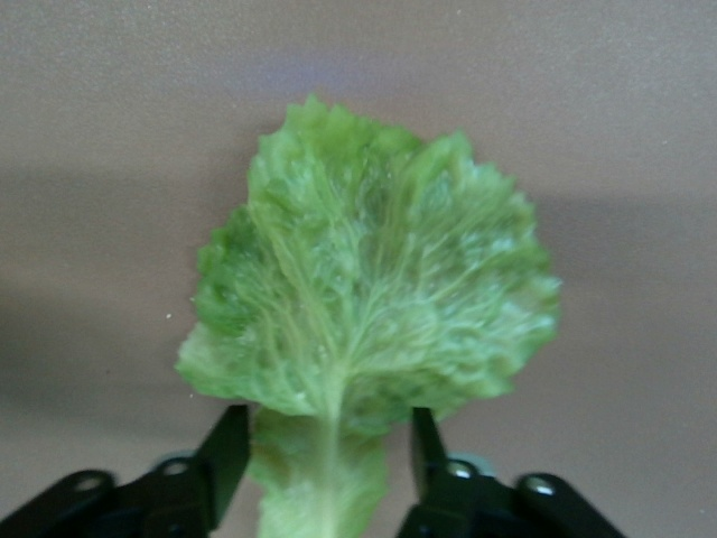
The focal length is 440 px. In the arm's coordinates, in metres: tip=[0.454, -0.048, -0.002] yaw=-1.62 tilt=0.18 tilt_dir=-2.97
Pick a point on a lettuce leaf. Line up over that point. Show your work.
Lettuce leaf: at (371, 308)
Spot straight below the gripper: (333, 428)
Error right in the picture: about 0.013 m
Error up in the picture: about 0.058 m
Picture right, in the arm's axes = (cos(yaw), sin(yaw)) = (cos(-1.62), sin(-1.62)) = (-0.049, -0.999)
Picture up, in the arm's axes = (-sin(yaw), cos(yaw)) = (0.999, -0.049)
Move = error right * picture right + error up * picture up = 0.013 * (-0.049, -0.999) + 0.058 * (0.999, -0.049) = (0.057, -0.016) m
New position = tip + move = (0.454, -0.048) + (0.057, -0.016) = (0.511, -0.064) m
Distance to move = sqrt(0.057^2 + (-0.016)^2) = 0.059 m
Lined up before moving (within 0.02 m)? 0.059 >= 0.02, so no
